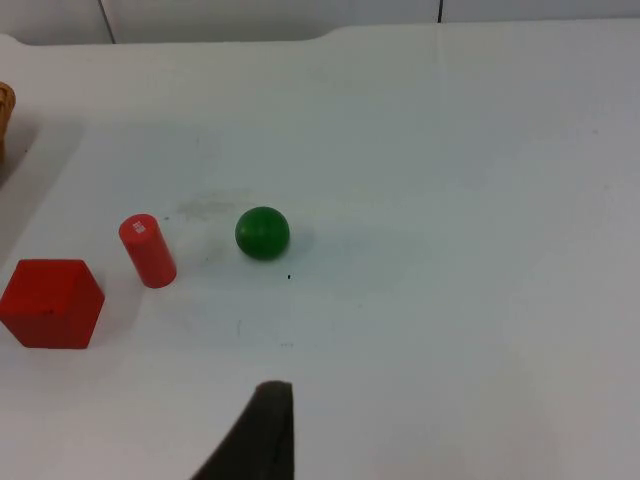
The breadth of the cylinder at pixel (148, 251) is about three centimetres.
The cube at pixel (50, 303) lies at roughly forty-three centimetres from the camera.
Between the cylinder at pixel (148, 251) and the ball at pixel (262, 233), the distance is nine centimetres.
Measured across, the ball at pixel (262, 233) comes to four centimetres.
